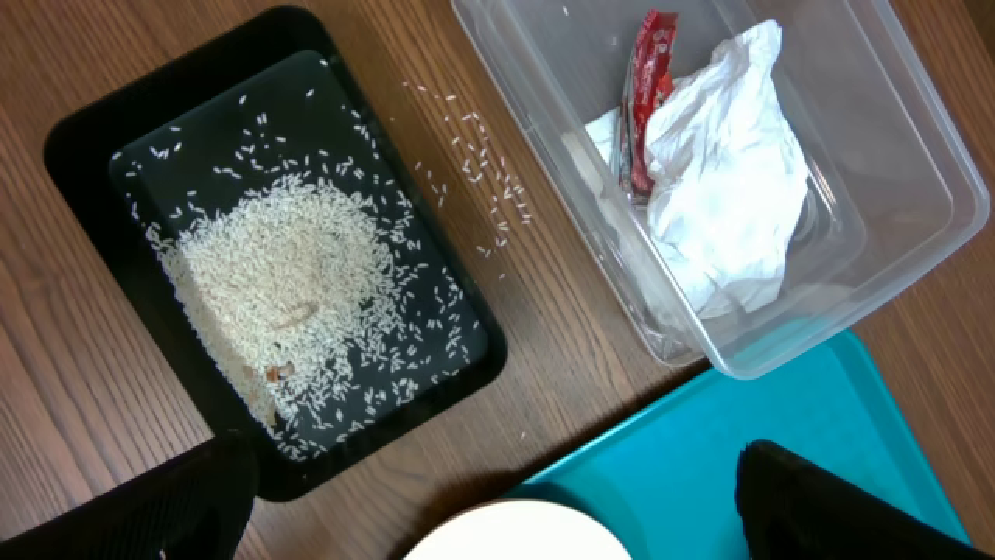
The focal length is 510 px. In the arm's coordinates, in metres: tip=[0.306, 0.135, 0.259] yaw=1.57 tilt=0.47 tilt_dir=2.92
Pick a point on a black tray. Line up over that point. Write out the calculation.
Black tray: at (277, 45)
Where the gripper would land: (456, 330)
Error right in the image ≈ -0.120 m
Error up in the image ≈ 0.189 m
Image right, in the arm's axes = (cos(yaw), sin(yaw)) = (cos(1.57), sin(1.57)) = (0.001, 1.000)
Image up, in the arm's axes = (-sin(yaw), cos(yaw)) = (-1.000, 0.001)
Move = error right · image right + error up · image up = -0.120 · (0.001, 1.000) + 0.189 · (-1.000, 0.001) = (-0.189, -0.120) m
Goal = tip + move = (0.306, 0.135) + (-0.189, -0.120) = (0.117, 0.015) m
Length of the move = √((-0.189)² + (-0.120)²) = 0.224 m
Lined up before moving (within 0.02 m)? 0.224 ≥ 0.02, so no
